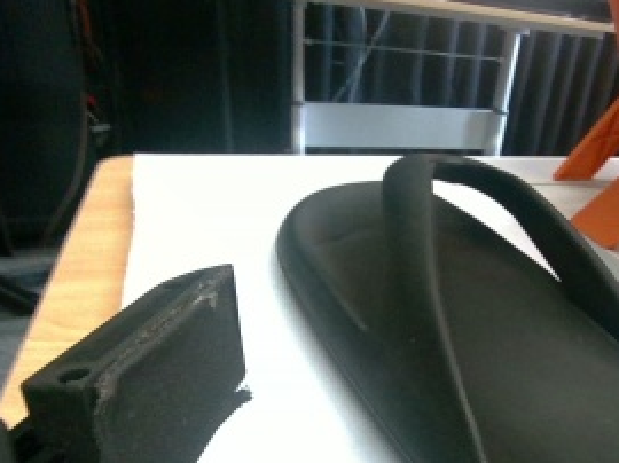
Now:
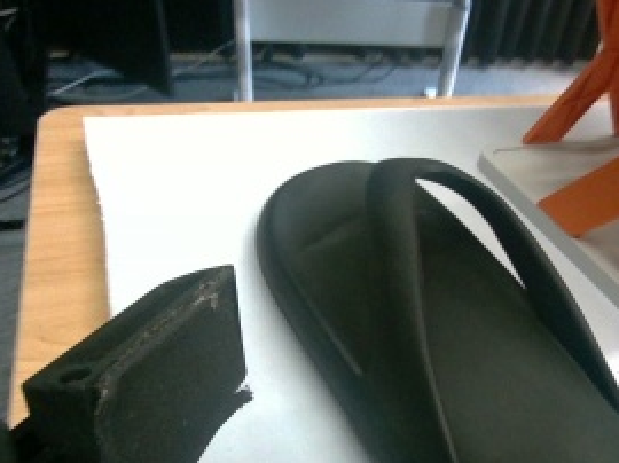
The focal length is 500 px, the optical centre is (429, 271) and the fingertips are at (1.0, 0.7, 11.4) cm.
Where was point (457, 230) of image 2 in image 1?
[482, 232]
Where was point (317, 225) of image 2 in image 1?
[339, 226]
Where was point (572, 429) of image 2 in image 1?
[610, 399]
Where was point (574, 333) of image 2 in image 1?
[610, 306]
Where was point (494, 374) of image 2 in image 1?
[518, 344]
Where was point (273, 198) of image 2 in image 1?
[297, 206]
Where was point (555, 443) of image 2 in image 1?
[590, 408]
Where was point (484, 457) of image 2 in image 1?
[507, 420]
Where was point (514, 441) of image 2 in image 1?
[540, 405]
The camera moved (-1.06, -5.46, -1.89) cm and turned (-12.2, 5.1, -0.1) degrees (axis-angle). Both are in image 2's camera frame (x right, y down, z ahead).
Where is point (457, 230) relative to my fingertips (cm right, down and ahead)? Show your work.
Same point in image 1: (482, 232)
Lens distortion: small
Corrected for the turn = (482, 232) rotated by (12.2, -5.1, 0.1) degrees = (439, 122)
Parallax in y = 122 − 230 = -108 px
Pixels from centre = 122 − 271 = -149 px
Depth = (focal length × move down − pixels from centre × move ahead) ÷ parallax = (500 × (-5.46) − (-149) × (-1.89)) ÷ (-108) = (-2730 − 281.61) ÷ (-108) = -3011.61 ÷ (-108) = 27.9 cm
Right of the camera = (x − centre x) × depth ÷ focal length = (457 − 429) × 27.9 ÷ 500 = 1.6 cm
Down from the camera = (y − centre y) × depth ÷ focal length = (230 − 271) × 27.9 ÷ 500 = -2.3 cm
From the fingertips = (right, down, depth) − fingertips = (1.6, -2.3, 27.9) − (1.0, 0.7, 11.4) = (0.6, -3.0, 16.5) cm
Is that point where the fingertips would close? no
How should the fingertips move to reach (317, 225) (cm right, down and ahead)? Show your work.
Same point in image 1: (339, 226)
Lens distortion: small
Corrected for the turn = (339, 226) rotated by (12.2, -5.1, 0.1) degrees = (287, 112)
Parallax in y = 112 − 225 = -113 px
Pixels from centre = 112 − 271 = -159 px
Depth = (focal length × move down − pixels from centre × move ahead) ÷ parallax = (500 × (-5.46) − (-159) × (-1.89)) ÷ (-113) = (-2730 − 300.51) ÷ (-113) = -3030.51 ÷ (-113) = 26.8 cm
Right of the camera = (x − centre x) × depth ÷ focal length = (317 − 429) × 26.8 ÷ 500 = -6.0 cm
Down from the camera = (y − centre y) × depth ÷ focal length = (225 − 271) × 26.8 ÷ 500 = -2.5 cm
From the fingertips = (right, down, depth) − fingertips = (-6.0, -2.5, 26.8) − (1.0, 0.7, 11.4) = (-7.0, -3.2, 15.4) cm
Is that point where the fingertips would close? no
